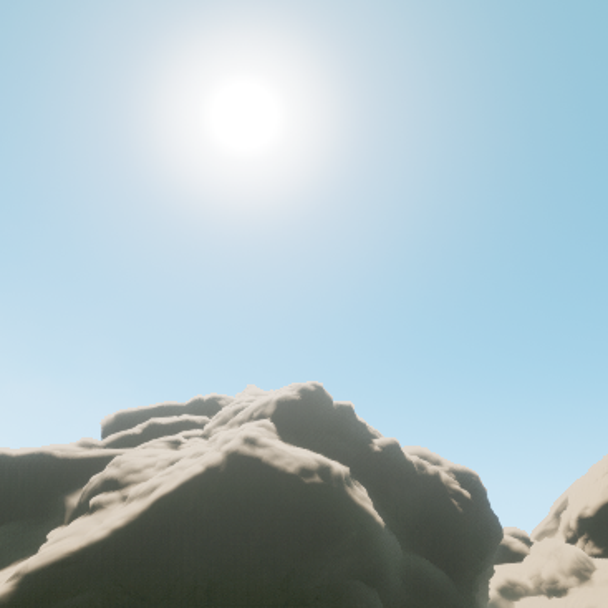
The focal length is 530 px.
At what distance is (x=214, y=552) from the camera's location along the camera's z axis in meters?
32.6

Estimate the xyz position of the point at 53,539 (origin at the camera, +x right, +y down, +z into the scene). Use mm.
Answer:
(-15526, 15202, 33329)

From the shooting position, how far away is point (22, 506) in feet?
144

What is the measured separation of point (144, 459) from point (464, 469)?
38.6m

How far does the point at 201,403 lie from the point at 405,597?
3300 cm

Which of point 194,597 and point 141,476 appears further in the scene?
point 141,476

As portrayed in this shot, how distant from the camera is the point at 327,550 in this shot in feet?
114

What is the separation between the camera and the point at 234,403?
5872cm

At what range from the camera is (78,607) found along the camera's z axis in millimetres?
28375

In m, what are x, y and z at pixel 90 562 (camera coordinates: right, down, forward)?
(-12.66, 15.88, 31.44)

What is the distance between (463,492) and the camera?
56.5 metres

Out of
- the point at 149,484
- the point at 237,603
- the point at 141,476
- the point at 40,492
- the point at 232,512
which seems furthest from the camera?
the point at 40,492

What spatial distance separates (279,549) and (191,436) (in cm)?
2165

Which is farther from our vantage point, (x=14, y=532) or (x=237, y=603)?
(x=14, y=532)

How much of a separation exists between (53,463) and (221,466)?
1689cm

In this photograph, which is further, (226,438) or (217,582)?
(226,438)

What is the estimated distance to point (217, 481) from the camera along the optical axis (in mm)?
36694

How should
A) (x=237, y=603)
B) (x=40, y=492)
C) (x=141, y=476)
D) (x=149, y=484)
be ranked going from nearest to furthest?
1. (x=237, y=603)
2. (x=149, y=484)
3. (x=141, y=476)
4. (x=40, y=492)

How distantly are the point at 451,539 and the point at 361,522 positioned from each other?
17.4 metres

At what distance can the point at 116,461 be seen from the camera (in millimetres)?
43589

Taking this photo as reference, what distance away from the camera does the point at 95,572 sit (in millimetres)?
31093

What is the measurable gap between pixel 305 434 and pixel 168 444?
12.6 m

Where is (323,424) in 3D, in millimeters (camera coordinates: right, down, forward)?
(2303, 13583, 55279)
